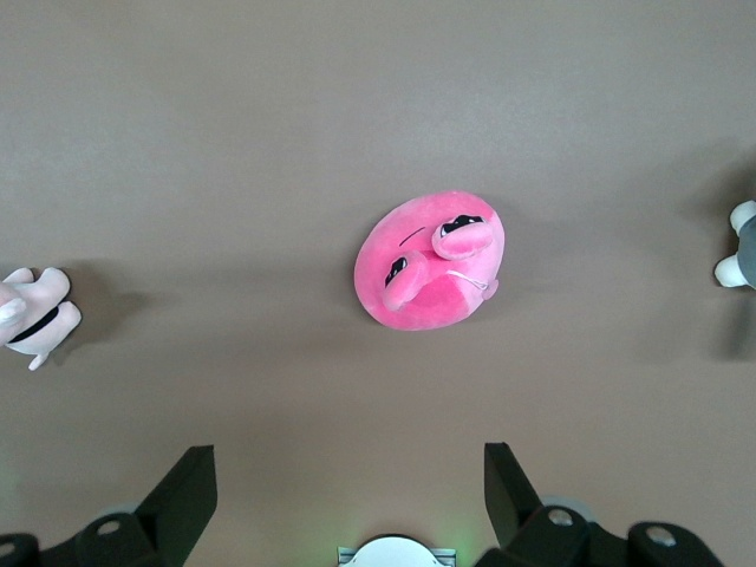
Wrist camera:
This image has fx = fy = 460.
Q1. To have my jaws aim straight at the pink toy at (429, 260), which way in my camera view: up or down?
A1. up

Q2. How far forward must the end effector still travel before its fingertips draw level with the pink toy at (429, 260)? Report lengths in m. Roughly is fine.
A2. 0.31 metres

Q3. How far must the arm move sideways so the gripper is aligned with the pink toy at (429, 260)? Report lengths in m. Roughly is fine.
A3. right: 0.06 metres

